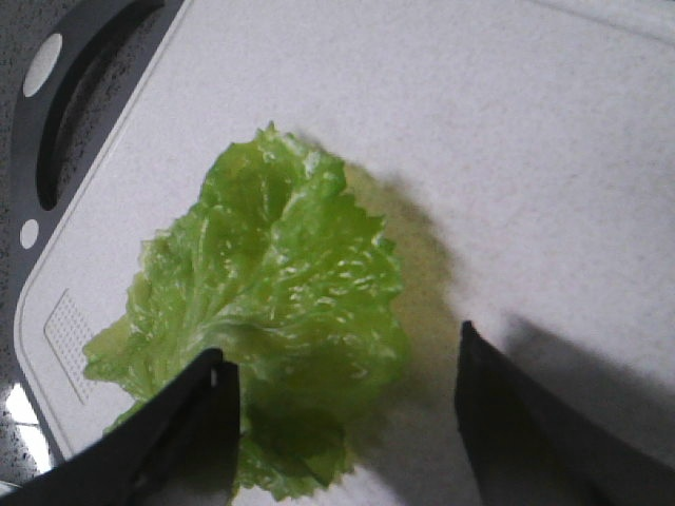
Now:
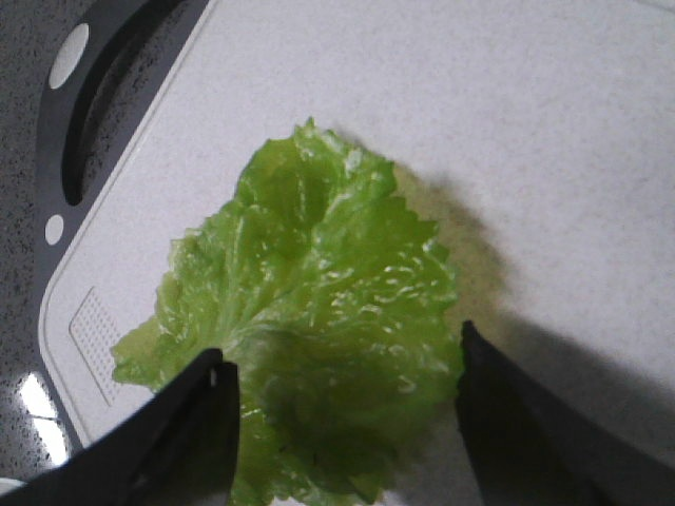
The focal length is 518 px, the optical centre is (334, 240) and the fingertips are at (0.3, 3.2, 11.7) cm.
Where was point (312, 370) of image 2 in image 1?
[271, 360]
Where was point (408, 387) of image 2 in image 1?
[360, 373]
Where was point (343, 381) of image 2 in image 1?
[299, 369]
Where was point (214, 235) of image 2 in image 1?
[183, 236]
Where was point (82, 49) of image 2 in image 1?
[56, 58]
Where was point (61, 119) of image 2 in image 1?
[35, 127]
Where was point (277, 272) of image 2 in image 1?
[240, 269]
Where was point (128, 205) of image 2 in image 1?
[100, 208]
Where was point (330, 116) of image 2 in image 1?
[292, 120]
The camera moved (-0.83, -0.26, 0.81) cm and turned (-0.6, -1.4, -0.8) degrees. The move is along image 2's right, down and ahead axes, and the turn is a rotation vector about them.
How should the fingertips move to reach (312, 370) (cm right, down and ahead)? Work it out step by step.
Same point in image 1: (271, 360)
Lens distortion: small
Corrected for the turn = (271, 360) rotated by (0.6, 1.4, 0.8) degrees = (282, 353)
Shift in x = 282 - 312 = -30 px
Pixels from centre = 282 - 334 = -52 px
Depth = (focal length × move right - pixels from centre × move ahead) / shift = (518 × (-0.83) - (-52) × 0.81) / (-30) = (-429.94 - (-42.12)) / (-30) = -387.82 / (-30) = 12.9 cm
Right of the camera = (x - centre x) × depth / focal length = (312 - 334) × 12.9 / 518 = -0.5 cm
Down from the camera = (y - centre y) × depth / focal length = (370 - 240) × 12.9 / 518 = 3.2 cm
From the fingertips = (right, down, depth) - fingertips = (-0.5, 3.2, 12.9) - (0.3, 3.2, 11.7) = (-0.8, 0.0, 1.2) cm
Between the fingers? maybe
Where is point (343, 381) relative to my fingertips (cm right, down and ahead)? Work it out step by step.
Same point in image 1: (299, 369)
Lens distortion: small
Corrected for the turn = (299, 369) rotated by (0.6, 1.4, 0.8) degrees = (310, 363)
Shift in x = 310 - 343 = -33 px
Pixels from centre = 310 - 334 = -24 px
Depth = (focal length × move right - pixels from centre × move ahead) / shift = (518 × (-0.83) - (-24) × 0.81) / (-33) = (-429.94 - (-19.44)) / (-33) = -410.5 / (-33) = 12.4 cm
Right of the camera = (x - centre x) × depth / focal length = (343 - 334) × 12.4 / 518 = 0.2 cm
Down from the camera = (y - centre y) × depth / focal length = (381 - 240) × 12.4 / 518 = 3.4 cm
From the fingertips = (right, down, depth) - fingertips = (0.2, 3.4, 12.4) - (0.3, 3.2, 11.7) = (-0.1, 0.2, 0.7) cm
Between the fingers? maybe
